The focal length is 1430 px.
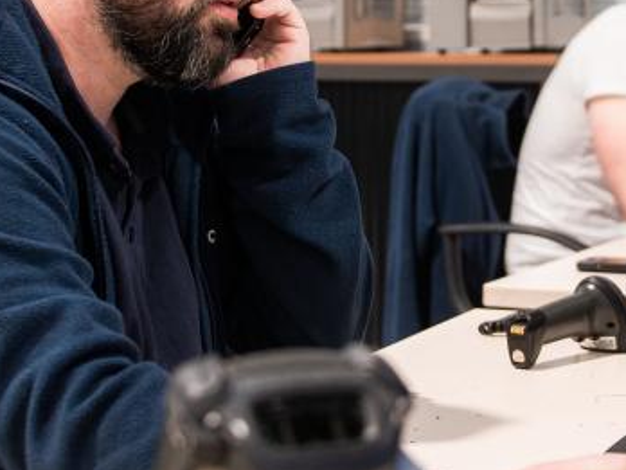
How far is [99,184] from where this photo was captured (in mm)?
1234

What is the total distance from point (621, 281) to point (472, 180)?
78 centimetres

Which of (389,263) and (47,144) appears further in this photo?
(389,263)

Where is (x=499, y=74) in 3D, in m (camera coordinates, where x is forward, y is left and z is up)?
(4.46, -0.59, 0.50)

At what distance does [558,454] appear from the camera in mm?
1134

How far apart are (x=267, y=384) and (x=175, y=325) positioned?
101cm

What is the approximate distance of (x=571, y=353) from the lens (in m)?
1.54

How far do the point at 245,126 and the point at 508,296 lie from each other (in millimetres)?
566

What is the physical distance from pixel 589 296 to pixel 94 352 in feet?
2.52

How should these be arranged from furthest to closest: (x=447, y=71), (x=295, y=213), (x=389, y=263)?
(x=447, y=71) → (x=389, y=263) → (x=295, y=213)

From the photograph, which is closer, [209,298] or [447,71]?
[209,298]

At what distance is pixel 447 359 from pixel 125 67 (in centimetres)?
47

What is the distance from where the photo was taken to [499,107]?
2.88m

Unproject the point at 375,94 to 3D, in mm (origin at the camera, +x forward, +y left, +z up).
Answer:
(4429, -193, 437)

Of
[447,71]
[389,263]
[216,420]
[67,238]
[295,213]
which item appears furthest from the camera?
[447,71]

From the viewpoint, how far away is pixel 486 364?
1.49 metres

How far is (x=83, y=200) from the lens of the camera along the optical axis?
3.98 ft

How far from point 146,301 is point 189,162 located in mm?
175

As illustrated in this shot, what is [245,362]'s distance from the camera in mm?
427

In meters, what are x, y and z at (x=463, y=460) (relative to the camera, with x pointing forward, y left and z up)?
(1.13, -0.12, -0.18)

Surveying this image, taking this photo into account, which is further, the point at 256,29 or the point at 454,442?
the point at 256,29

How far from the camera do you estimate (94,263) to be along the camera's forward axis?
1.23 meters

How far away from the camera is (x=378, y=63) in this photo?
4.63m
